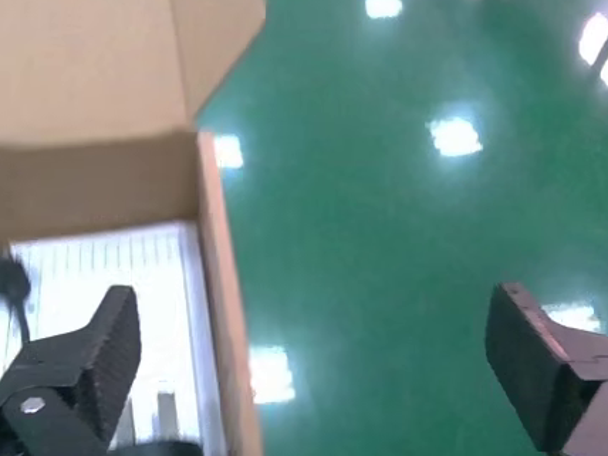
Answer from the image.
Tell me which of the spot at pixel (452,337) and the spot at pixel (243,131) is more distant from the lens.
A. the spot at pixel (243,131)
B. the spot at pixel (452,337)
A
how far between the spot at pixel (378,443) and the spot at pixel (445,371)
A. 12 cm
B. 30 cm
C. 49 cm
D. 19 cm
D
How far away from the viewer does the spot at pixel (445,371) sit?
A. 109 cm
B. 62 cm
A
